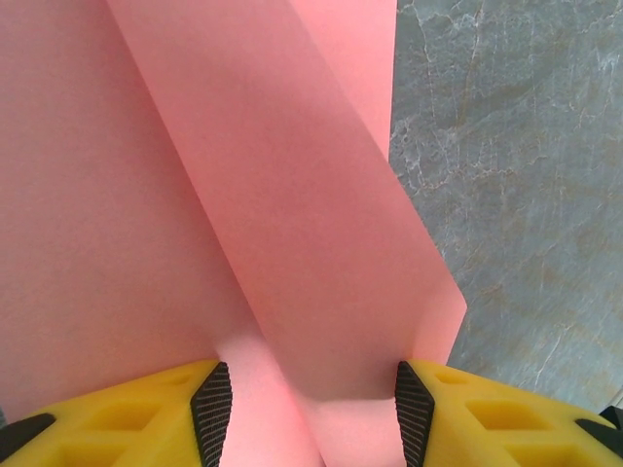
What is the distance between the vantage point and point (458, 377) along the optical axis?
78 mm

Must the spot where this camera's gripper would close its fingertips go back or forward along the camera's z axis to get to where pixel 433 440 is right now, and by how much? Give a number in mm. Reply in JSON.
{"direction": "back", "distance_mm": 25}

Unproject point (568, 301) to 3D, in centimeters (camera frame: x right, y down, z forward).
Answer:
(17.7, 4.5, 25.6)

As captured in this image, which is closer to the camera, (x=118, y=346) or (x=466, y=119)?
(x=118, y=346)

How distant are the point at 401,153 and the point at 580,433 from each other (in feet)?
0.260

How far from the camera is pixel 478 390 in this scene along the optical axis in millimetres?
72

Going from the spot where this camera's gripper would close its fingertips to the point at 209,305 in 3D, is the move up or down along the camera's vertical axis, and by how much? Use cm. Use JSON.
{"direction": "up", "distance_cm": 1.9}

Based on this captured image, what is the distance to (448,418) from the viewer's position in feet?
0.207

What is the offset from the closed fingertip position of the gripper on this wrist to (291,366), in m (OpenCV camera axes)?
(-0.005, -0.002, 0.002)

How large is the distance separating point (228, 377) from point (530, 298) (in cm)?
18.3

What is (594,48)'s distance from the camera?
0.180 m

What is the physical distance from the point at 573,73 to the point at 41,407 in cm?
22.6

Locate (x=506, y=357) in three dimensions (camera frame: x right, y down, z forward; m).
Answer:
(0.110, 0.068, 0.209)

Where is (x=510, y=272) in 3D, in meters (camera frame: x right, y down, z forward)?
(0.099, 0.019, 0.184)

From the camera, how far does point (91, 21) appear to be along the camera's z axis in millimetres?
60

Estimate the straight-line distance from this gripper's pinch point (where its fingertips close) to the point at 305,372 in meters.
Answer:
0.003

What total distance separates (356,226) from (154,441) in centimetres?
5.9

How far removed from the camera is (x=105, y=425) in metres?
0.067

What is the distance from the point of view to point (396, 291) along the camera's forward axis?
0.329ft

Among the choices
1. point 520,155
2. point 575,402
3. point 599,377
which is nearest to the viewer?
point 520,155

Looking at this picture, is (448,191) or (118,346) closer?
(118,346)

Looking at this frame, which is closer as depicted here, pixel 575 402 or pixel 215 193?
pixel 215 193

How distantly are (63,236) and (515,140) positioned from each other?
0.160 metres

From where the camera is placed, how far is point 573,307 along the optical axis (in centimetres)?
26.7

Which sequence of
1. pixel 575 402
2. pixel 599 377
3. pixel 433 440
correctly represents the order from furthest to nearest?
pixel 599 377, pixel 575 402, pixel 433 440

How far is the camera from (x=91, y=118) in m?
0.064
